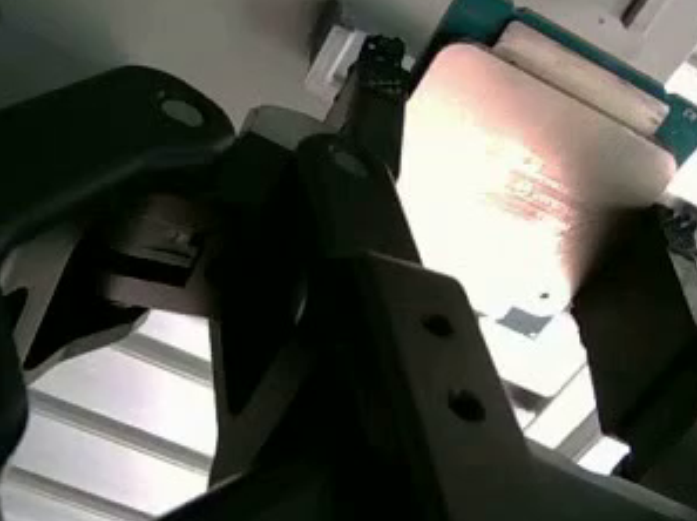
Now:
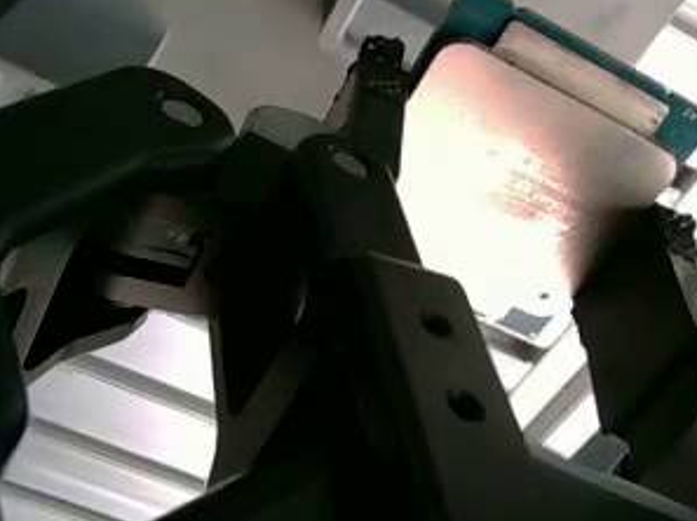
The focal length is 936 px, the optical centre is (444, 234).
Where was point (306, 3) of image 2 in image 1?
[292, 40]
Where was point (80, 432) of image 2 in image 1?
[59, 481]
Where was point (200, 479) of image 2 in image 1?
out of view
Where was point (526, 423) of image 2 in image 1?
hidden
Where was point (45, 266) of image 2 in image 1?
on the gripper
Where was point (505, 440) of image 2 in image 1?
on the gripper
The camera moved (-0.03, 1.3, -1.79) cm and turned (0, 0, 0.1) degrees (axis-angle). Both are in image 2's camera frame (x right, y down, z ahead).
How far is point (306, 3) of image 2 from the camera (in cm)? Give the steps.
Match in image 1: (292, 40)
Lens distortion: small
Corrected for the turn = (292, 40) rotated by (0, 0, -0.1) degrees = (292, 40)
Disparity in y = 40 - 3 = 37 px
Pixels from centre = 40 - 234 = -194 px
Depth = (focal length * move down - pixels from centre * move ahead) / disparity = (936 * 1.3 - (-194) * (-1.79)) / 37 = (1216.8 - 347.26) / 37 = 869.54 / 37 = 23.5 cm
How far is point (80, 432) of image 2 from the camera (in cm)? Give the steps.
Match in image 1: (59, 481)
Lens distortion: small
Corrected for the turn = (59, 481) rotated by (0, 0, -0.1) degrees = (59, 482)
Disparity in y = 482 - 432 = 50 px
Pixels from centre = 482 - 234 = 248 px
Depth = (focal length * move down - pixels from centre * move ahead) / disparity = (936 * 1.3 - 248 * (-1.79)) / 50 = (1216.8 - (-443.92)) / 50 = 1660.72 / 50 = 33.2 cm
